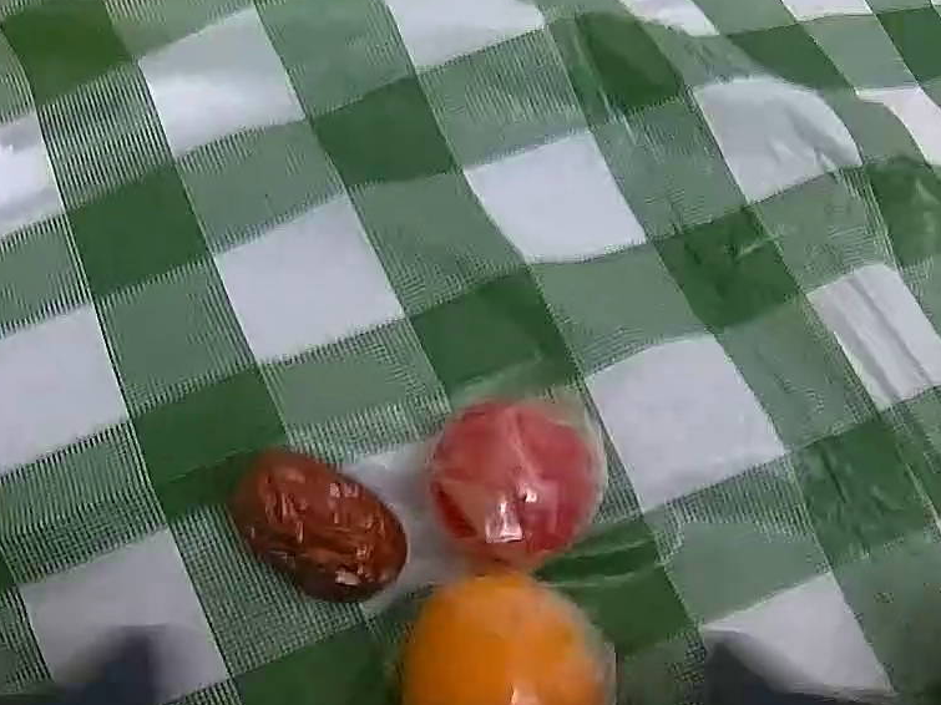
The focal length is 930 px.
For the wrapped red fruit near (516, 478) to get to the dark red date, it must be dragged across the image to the left.
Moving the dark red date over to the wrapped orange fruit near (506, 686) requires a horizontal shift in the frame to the right.
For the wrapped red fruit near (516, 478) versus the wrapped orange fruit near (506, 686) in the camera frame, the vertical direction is up.
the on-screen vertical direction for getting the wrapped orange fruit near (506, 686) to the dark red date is up
